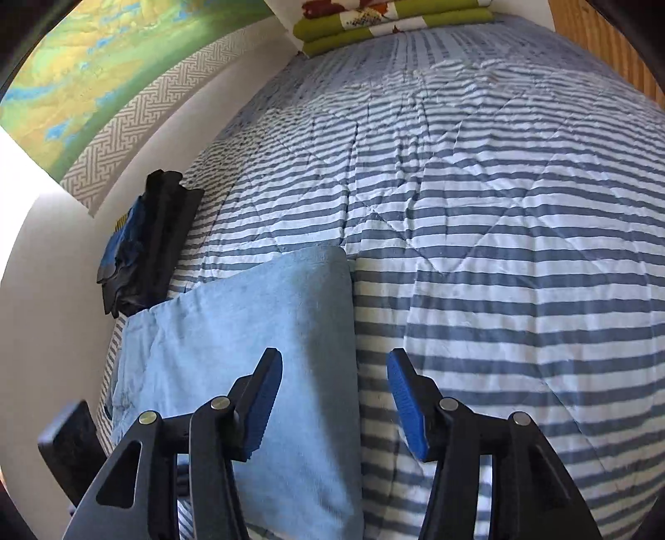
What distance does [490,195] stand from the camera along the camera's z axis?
18.5 centimetres

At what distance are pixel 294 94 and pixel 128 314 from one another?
2.223 feet

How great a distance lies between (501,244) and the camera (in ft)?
0.541

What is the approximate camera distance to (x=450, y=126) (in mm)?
239

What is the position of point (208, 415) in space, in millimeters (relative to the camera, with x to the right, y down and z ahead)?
(-40, 42, 68)

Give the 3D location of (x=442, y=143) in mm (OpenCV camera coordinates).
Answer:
(122, -158, 234)

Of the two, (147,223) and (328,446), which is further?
(147,223)

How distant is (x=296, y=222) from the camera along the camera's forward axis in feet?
0.940

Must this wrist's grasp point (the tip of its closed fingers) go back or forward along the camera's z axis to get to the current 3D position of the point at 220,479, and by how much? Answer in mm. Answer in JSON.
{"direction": "back", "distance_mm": 82}

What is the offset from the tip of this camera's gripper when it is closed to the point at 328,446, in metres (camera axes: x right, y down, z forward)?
(-0.004, 0.072, 0.018)

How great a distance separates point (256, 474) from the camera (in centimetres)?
15.9

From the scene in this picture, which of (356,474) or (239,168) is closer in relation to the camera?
(356,474)

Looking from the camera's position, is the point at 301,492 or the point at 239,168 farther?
the point at 239,168

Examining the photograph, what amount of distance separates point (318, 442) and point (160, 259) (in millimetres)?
402

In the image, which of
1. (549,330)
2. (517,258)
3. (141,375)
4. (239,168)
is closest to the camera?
(549,330)

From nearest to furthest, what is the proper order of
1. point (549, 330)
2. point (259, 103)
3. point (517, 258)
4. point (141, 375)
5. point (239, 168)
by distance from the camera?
1. point (549, 330)
2. point (517, 258)
3. point (141, 375)
4. point (239, 168)
5. point (259, 103)

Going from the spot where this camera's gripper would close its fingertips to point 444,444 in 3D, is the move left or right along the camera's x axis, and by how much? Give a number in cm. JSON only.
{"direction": "right", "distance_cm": 3.2}

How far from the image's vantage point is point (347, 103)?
1.242ft

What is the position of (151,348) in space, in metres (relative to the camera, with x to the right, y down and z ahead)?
(-0.275, 0.095, 0.308)

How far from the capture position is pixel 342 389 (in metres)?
0.167

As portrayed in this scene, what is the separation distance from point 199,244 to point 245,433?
404 mm

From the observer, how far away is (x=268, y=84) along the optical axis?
0.844m

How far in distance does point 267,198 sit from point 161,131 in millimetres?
583

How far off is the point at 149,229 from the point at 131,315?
0.551 feet

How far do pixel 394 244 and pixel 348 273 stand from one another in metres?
0.048

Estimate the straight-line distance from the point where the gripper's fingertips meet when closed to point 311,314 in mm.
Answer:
66

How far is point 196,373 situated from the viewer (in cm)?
24.9
